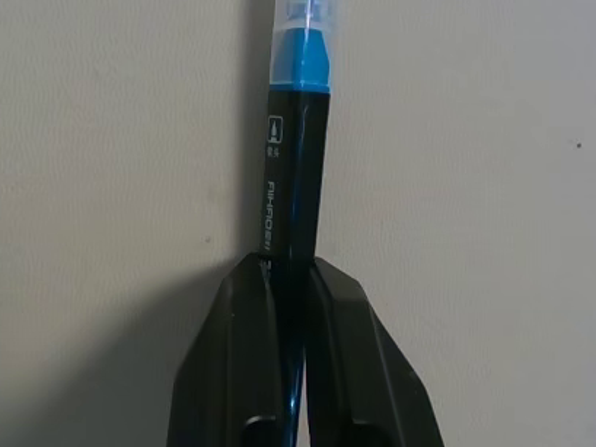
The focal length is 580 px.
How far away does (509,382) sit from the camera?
167 millimetres

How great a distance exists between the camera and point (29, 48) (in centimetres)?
12.2

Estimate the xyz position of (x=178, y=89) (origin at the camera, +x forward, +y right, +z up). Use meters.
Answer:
(0.132, -0.028, 0.031)

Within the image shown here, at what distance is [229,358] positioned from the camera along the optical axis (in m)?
0.09

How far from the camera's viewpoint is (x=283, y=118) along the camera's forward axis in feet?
0.39

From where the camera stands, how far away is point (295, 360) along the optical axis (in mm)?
121

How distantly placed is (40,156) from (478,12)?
11.1cm

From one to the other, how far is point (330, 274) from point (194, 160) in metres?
0.04

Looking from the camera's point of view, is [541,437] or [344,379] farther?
[541,437]

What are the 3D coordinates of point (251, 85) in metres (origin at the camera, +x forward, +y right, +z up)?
(0.136, -0.011, 0.032)

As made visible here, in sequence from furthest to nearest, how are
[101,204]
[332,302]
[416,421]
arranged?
[101,204] → [332,302] → [416,421]

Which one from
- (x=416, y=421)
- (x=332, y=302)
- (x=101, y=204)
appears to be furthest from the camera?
(x=101, y=204)

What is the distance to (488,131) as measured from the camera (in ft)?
0.51

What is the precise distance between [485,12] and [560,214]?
0.187ft

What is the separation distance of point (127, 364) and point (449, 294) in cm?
8.6

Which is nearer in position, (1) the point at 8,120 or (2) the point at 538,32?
(1) the point at 8,120

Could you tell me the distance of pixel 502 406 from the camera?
167mm

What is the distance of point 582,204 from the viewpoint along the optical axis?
164 millimetres

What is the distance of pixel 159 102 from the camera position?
0.13 metres

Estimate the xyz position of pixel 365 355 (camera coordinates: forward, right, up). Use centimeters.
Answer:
(9.2, 1.0, -2.1)

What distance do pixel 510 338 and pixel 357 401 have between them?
9.7cm

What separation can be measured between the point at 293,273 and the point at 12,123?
0.07 meters

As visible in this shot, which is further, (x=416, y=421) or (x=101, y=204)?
(x=101, y=204)
